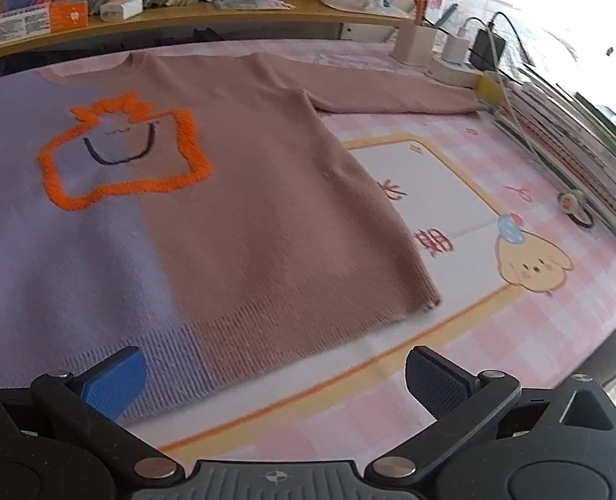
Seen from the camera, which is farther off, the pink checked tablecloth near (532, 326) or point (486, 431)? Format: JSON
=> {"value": "pink checked tablecloth near (532, 326)"}
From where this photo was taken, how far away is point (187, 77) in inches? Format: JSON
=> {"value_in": 17}
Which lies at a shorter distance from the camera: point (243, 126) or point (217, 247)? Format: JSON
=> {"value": "point (217, 247)"}
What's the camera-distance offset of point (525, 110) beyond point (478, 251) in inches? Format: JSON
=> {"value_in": 6}
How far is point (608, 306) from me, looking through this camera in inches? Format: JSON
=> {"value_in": 12}
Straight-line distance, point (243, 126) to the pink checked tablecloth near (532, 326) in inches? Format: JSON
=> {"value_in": 12}
